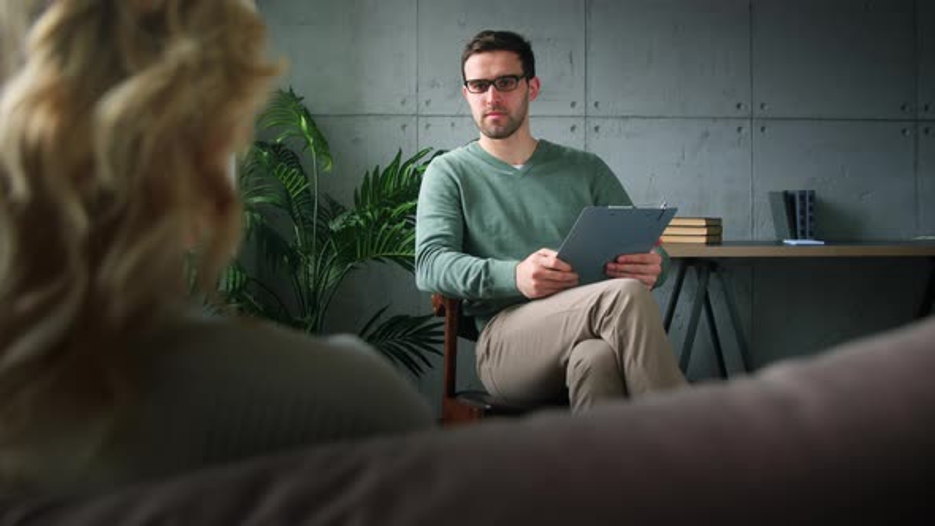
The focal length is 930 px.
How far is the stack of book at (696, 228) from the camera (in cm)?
409.8
